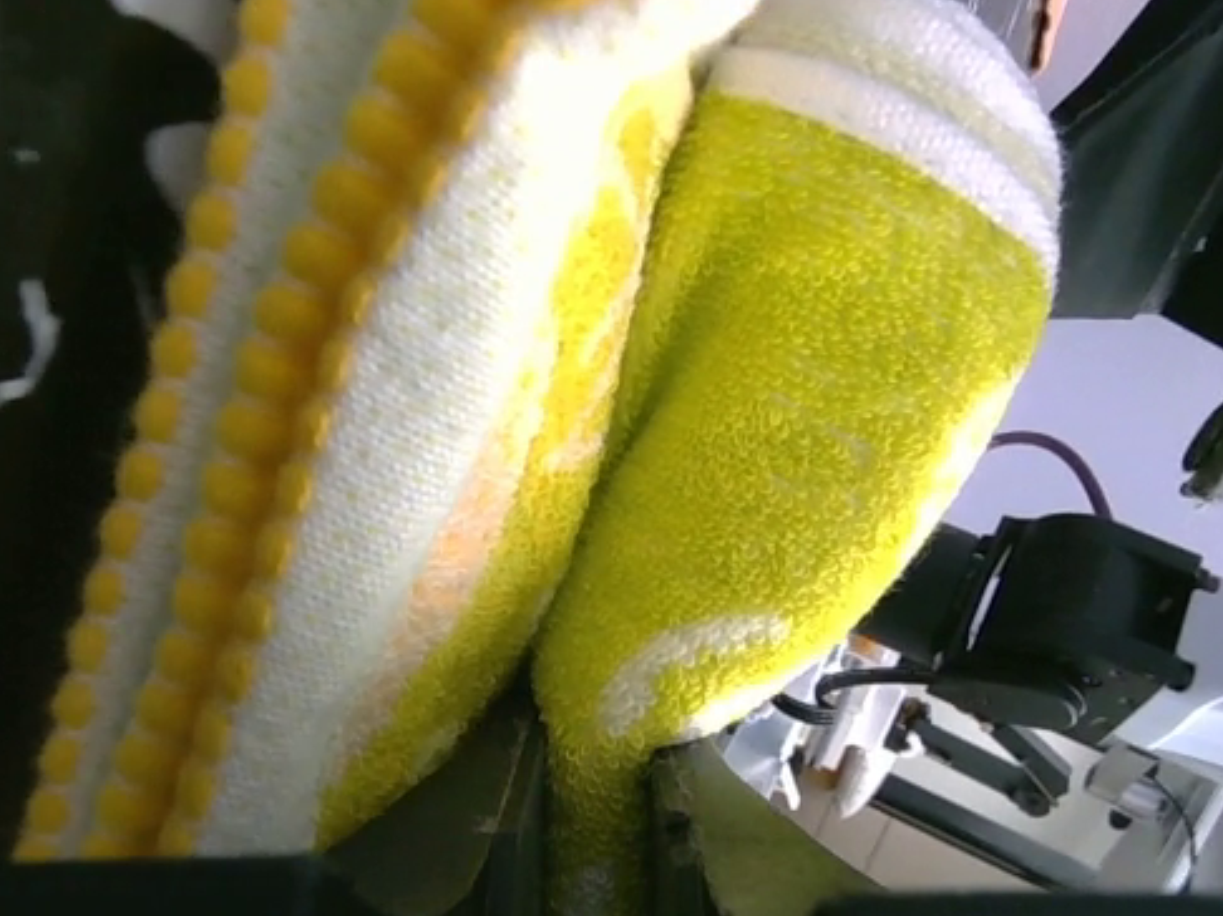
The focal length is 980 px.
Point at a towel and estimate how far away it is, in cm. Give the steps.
Location: (846, 298)
Endpoints: (605, 457), (920, 543)
Size in pixels = √((920 − 605)² + (543 − 457)²) = 327 px
Actual size ≈ 3.8 cm
Distance = focal length × actual size ÷ size in pixels = 980 × 3.8 ÷ 327 = 11.4 cm
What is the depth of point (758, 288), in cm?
10.5
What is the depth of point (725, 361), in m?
0.107
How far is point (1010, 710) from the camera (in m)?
0.413
